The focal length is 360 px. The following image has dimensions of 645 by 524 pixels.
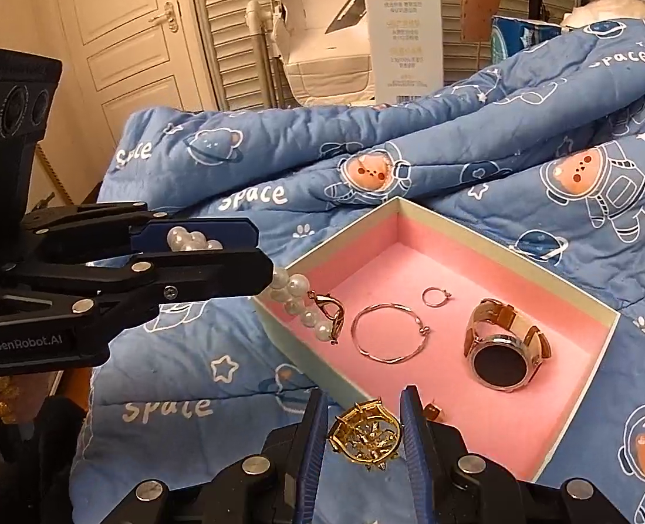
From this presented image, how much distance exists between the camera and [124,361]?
0.255 metres

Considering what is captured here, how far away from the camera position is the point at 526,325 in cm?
21.8

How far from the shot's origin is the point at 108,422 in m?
0.215

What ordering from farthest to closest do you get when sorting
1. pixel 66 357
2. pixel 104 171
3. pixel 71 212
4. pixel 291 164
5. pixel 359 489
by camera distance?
1. pixel 104 171
2. pixel 291 164
3. pixel 359 489
4. pixel 71 212
5. pixel 66 357

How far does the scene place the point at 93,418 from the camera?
0.718ft

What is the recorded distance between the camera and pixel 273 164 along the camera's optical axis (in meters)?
0.357

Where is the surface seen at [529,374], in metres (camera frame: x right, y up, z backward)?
(0.124, -0.066, -0.184)

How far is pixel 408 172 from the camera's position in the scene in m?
0.326

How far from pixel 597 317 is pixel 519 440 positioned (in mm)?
99

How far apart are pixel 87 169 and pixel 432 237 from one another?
2461 mm

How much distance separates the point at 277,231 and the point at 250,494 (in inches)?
11.25

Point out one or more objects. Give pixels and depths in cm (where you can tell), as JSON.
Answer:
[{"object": "door", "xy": [126, 15]}, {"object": "rose-gold watch", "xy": [505, 350], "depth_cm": 18.7}, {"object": "large hoop", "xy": [390, 332]}, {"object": "pearl bracelet", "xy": [302, 303]}, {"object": "open box", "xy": [513, 259], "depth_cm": 22.9}, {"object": "gold ornament", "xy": [367, 435], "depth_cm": 10.8}]

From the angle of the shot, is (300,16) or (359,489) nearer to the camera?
(359,489)

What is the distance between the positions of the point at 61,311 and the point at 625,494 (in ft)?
0.925

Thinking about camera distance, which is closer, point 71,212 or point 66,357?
point 66,357

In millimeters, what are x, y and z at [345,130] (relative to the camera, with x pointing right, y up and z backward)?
(20, 134, -349)

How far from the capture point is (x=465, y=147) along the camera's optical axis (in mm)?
300

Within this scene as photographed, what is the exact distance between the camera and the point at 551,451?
0.126m
